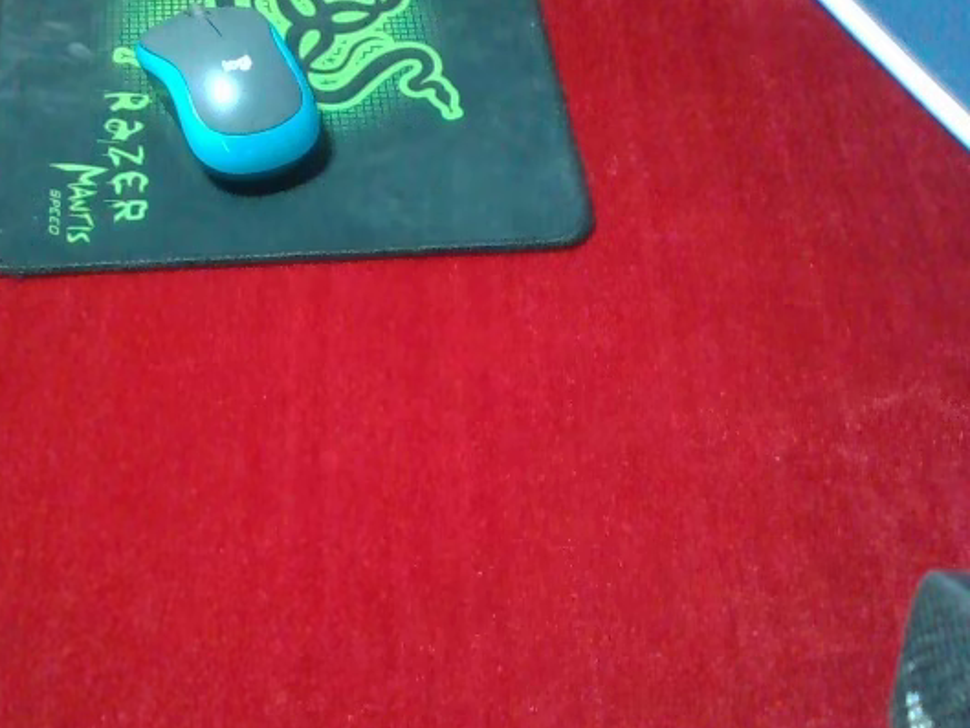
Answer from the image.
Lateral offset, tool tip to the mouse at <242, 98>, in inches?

Approximately 2.3 inches to the left.

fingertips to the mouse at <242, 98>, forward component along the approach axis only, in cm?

Estimated 34.0 centimetres.

